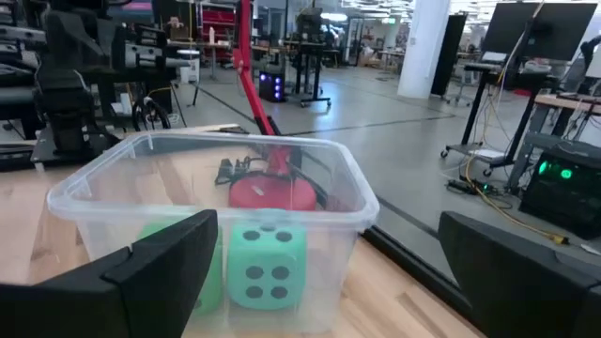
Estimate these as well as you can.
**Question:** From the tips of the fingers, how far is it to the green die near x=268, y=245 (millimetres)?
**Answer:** 145

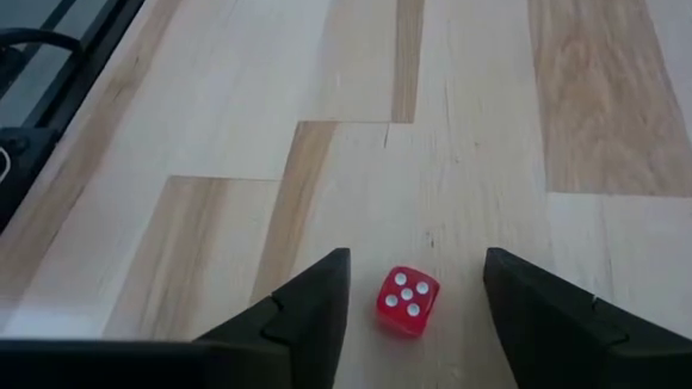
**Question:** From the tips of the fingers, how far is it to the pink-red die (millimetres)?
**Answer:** 9

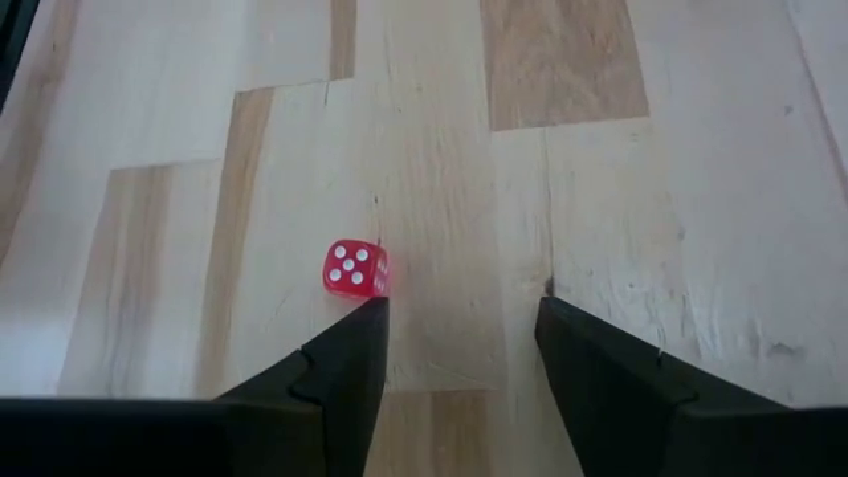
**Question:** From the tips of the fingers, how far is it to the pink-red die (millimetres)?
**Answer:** 30

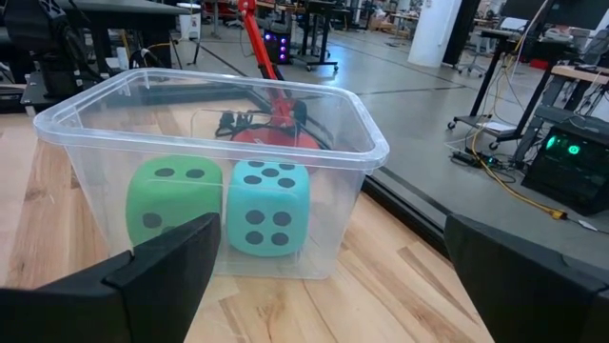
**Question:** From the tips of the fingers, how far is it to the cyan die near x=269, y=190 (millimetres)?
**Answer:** 134

